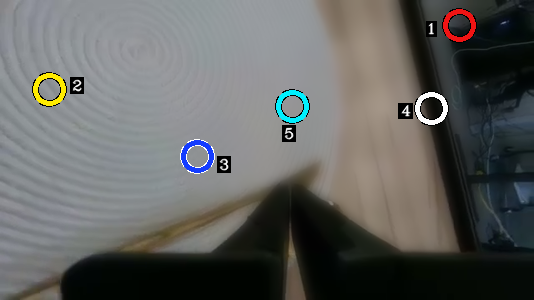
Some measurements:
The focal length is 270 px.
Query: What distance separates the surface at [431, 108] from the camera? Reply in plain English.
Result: I'd say 37.7 cm.
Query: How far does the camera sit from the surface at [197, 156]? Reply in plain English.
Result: The depth is 18.1 cm.
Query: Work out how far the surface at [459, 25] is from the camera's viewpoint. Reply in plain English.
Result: It's roughly 251.3 cm from the lens.
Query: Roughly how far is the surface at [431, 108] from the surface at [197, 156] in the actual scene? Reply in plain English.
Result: Straight line: 34.5 cm.
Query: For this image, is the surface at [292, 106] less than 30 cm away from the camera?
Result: yep
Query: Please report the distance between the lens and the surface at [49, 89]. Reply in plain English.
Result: Looks like 14.0 cm.
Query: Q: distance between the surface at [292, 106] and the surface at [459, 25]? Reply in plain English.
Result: That's roughly 311.0 cm.
